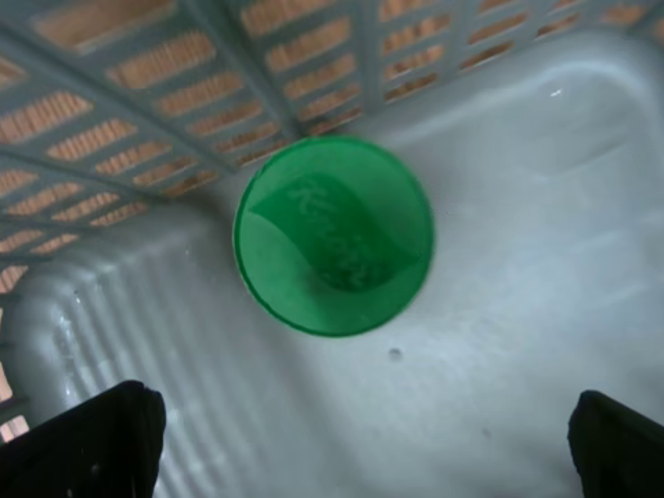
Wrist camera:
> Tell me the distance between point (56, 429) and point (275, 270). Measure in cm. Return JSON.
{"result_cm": 8.5}
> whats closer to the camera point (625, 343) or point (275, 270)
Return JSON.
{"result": "point (275, 270)"}
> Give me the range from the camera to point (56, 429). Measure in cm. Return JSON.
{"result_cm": 7.2}
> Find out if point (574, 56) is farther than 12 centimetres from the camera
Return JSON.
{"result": true}
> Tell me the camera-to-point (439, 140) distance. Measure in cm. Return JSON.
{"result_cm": 22.2}
